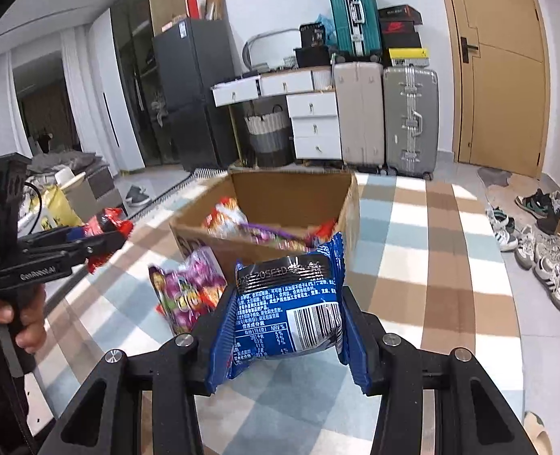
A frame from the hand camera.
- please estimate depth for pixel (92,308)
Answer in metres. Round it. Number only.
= 0.4
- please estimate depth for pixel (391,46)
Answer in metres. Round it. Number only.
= 1.4
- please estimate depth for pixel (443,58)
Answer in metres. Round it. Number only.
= 1.4
